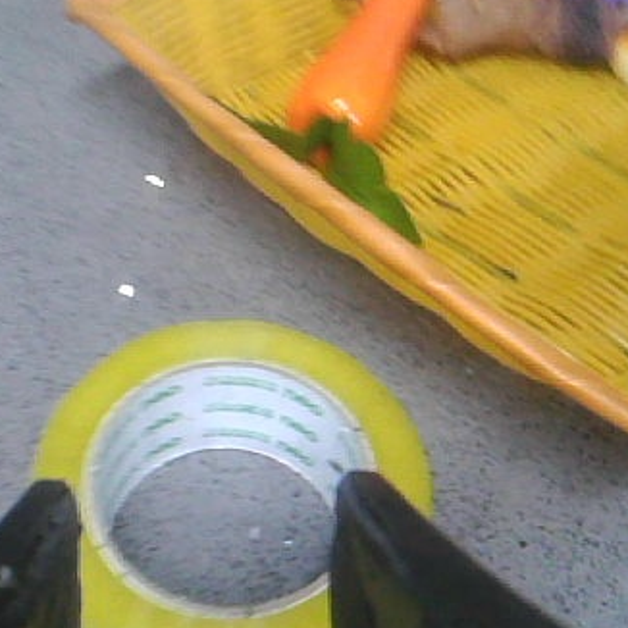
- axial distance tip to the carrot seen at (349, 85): 294 millimeters
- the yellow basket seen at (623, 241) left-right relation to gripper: Right
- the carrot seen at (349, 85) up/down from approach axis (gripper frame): Up by 25 millimeters
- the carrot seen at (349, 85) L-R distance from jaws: Right by 63 millimeters
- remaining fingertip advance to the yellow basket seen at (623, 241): 268 millimeters
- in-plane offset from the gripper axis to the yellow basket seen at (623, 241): Right by 171 millimeters, down by 33 millimeters
